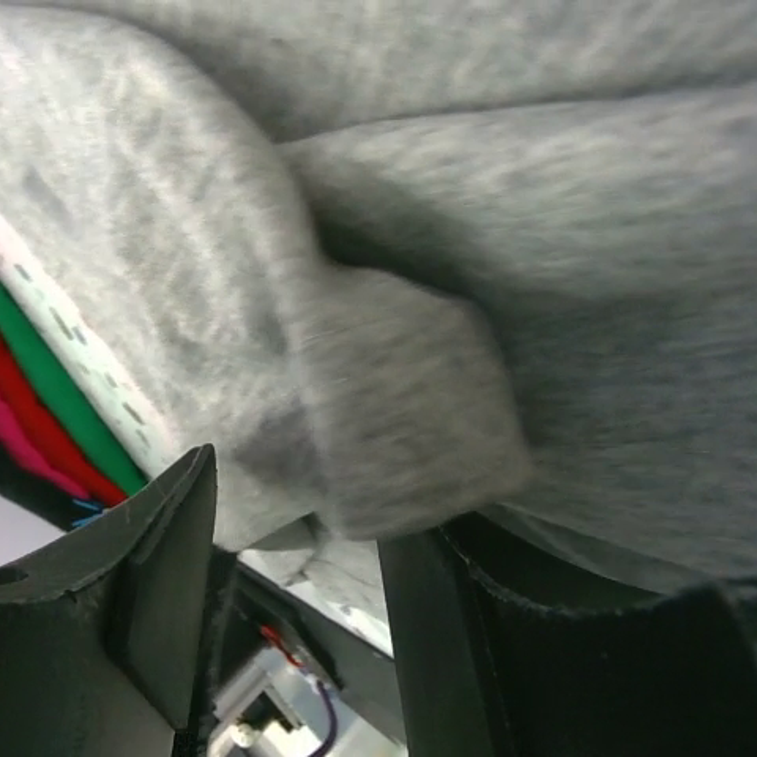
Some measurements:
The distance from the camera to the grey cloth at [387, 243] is 9.3 cm.
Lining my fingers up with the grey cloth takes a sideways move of 1.5 cm to the right.
